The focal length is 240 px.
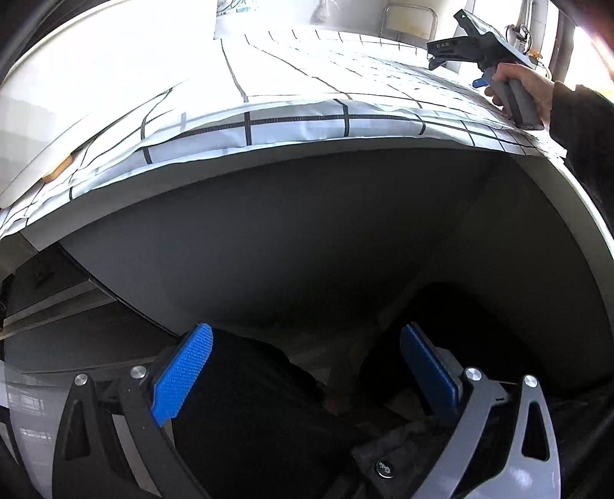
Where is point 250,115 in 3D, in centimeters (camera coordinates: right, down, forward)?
(-2.5, -6.2, 8.7)

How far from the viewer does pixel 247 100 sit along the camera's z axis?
0.100 metres

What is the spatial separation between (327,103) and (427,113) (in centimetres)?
7.4

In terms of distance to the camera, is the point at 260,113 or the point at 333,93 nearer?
the point at 260,113

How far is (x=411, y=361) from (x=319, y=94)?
0.148 m

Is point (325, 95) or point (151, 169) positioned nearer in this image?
point (151, 169)

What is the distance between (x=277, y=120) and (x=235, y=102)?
0.100 feet

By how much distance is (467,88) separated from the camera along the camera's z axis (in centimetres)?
25.8

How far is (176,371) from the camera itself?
0.071 m

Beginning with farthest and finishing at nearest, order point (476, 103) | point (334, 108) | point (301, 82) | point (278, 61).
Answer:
point (476, 103) → point (278, 61) → point (301, 82) → point (334, 108)

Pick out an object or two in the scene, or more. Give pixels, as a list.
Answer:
- big white basin (96,76)

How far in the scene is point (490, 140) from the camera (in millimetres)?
135

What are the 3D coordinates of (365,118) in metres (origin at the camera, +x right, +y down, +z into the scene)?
(0.030, -0.071, 0.102)

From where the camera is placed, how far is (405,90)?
0.483ft

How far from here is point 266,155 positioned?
0.347 feet

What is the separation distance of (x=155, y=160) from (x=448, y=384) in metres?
0.145

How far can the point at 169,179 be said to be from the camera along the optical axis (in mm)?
92

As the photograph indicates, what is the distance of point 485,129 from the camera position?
137 mm
